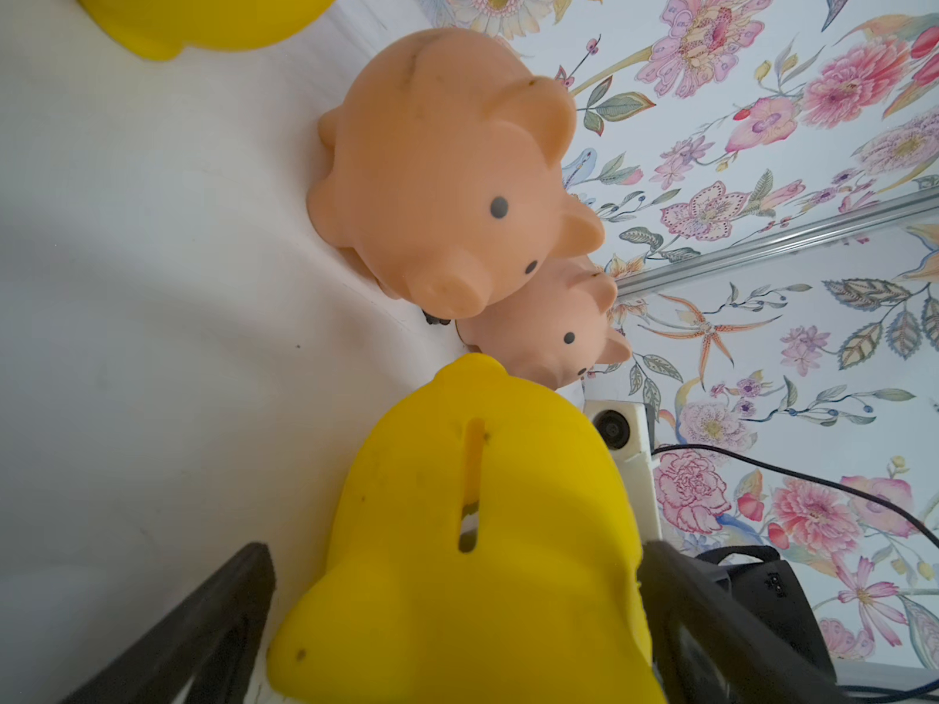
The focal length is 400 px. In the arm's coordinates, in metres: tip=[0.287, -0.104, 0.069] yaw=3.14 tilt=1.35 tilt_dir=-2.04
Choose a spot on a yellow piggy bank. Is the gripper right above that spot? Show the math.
Yellow piggy bank: at (156, 27)
Going straight down, the gripper lands at: (459, 566)
Error right in the picture ~ -0.094 m
Error up in the picture ~ 0.108 m
Picture right, in the arm's axes = (cos(yaw), sin(yaw)) = (cos(3.14), sin(3.14)) = (-1.000, 0.002)
Picture up, in the arm's axes = (-sin(yaw), cos(yaw)) = (-0.002, -1.000)
Move = error right * picture right + error up * picture up = -0.094 * (-1.000, 0.002) + 0.108 * (-0.002, -1.000) = (0.094, -0.108) m
New position = tip + move = (0.287, -0.104) + (0.094, -0.108) = (0.381, -0.212) m
Length of the move = sqrt(0.094**2 + (-0.108)**2) = 0.143 m
Lined up (within 0.02 m)? 0.143 >= 0.02, so no
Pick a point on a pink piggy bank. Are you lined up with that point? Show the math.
Pink piggy bank: at (442, 196)
Going straight down, the gripper lands at: (459, 566)
Error right in the picture ~ -0.022 m
Error up in the picture ~ 0.103 m
Picture right, in the arm's axes = (cos(yaw), sin(yaw)) = (cos(3.14), sin(3.14)) = (-1.000, 0.002)
Picture up, in the arm's axes = (-sin(yaw), cos(yaw)) = (-0.002, -1.000)
Move = error right * picture right + error up * picture up = -0.022 * (-1.000, 0.002) + 0.103 * (-0.002, -1.000) = (0.022, -0.103) m
New position = tip + move = (0.287, -0.104) + (0.022, -0.103) = (0.309, -0.207) m
Length of the move = sqrt(0.022**2 + (-0.103)**2) = 0.105 m
Lined up (within 0.02 m)? 0.105 >= 0.02, so no
